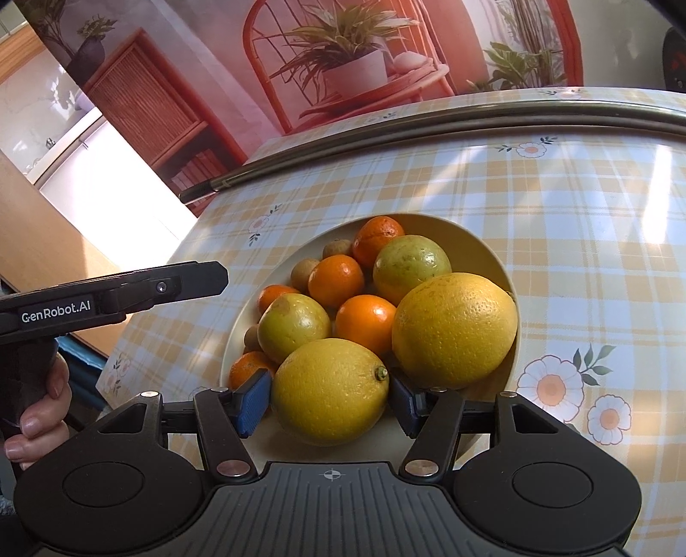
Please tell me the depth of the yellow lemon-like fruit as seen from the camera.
~11.7 cm
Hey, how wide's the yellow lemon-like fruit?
~4.5 cm
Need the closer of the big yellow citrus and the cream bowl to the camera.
The big yellow citrus
